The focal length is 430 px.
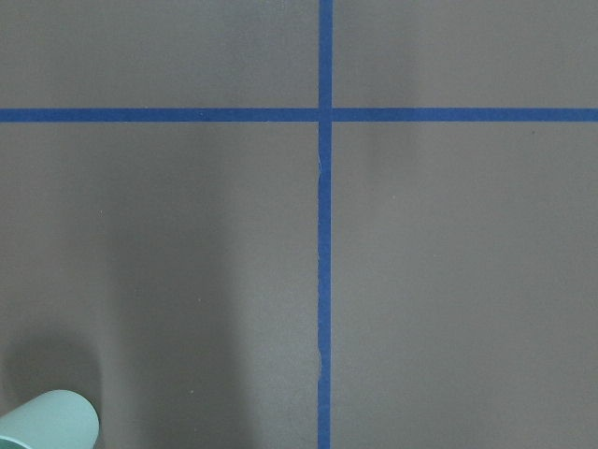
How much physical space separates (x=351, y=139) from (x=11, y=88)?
0.838 ft

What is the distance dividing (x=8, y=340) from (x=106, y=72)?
21.8cm

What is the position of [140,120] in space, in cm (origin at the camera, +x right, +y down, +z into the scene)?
(-11.8, -7.7, 32.2)

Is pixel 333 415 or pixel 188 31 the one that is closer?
pixel 188 31

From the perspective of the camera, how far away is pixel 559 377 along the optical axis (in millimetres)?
345

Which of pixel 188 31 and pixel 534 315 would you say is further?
pixel 534 315

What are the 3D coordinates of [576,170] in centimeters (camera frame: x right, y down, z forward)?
(21.5, -4.0, 33.3)

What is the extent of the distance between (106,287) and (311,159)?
0.606 feet

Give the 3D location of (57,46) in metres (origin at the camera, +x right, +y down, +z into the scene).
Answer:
(-0.178, -0.130, 0.316)

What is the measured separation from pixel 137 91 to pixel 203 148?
0.208 ft

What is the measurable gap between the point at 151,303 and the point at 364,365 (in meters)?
0.17

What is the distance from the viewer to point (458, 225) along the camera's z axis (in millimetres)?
334

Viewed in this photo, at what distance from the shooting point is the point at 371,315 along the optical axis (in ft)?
1.11

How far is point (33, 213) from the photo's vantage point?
325 millimetres

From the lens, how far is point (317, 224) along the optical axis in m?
0.33

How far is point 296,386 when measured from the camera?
341 mm

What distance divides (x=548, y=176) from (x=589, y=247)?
6.6 centimetres

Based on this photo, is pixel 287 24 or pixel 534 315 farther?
pixel 534 315

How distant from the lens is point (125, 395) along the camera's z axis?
1.107 feet

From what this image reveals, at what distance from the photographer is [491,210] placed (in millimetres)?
333

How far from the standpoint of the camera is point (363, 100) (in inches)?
12.78
